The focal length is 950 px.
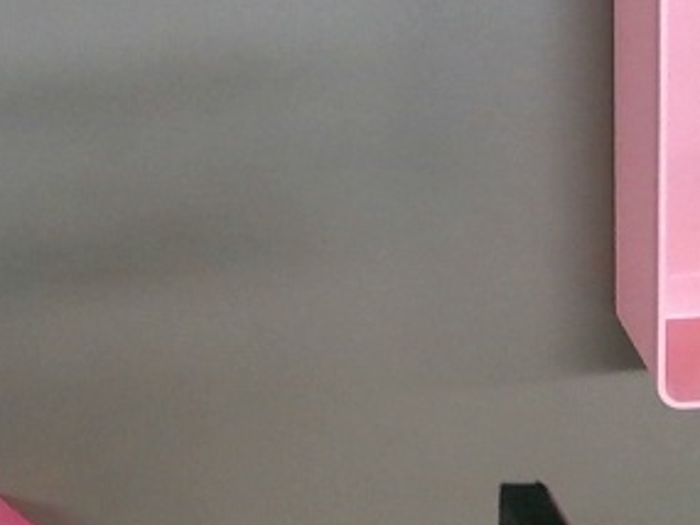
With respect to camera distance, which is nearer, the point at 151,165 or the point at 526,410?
the point at 151,165

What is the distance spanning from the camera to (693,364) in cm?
60.0

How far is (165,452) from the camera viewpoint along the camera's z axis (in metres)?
0.66

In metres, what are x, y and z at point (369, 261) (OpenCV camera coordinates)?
(0.012, -0.002, 0.627)

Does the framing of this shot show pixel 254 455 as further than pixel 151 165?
Yes

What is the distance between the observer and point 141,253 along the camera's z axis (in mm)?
616

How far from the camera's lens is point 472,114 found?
0.60m

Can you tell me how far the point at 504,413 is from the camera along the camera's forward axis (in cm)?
66.7

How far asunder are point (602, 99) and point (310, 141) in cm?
18.5

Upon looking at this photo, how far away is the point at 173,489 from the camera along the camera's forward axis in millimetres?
672

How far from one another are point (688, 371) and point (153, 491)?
0.36m

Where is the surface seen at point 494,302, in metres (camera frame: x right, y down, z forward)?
(0.095, 0.025, 0.641)

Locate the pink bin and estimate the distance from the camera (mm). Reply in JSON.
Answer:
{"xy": [637, 101], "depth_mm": 553}

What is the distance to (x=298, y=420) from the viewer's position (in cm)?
66.0

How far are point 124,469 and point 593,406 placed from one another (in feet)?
1.06

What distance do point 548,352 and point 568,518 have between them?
0.416 feet

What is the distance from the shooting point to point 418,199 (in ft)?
2.02

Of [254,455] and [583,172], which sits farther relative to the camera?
[254,455]
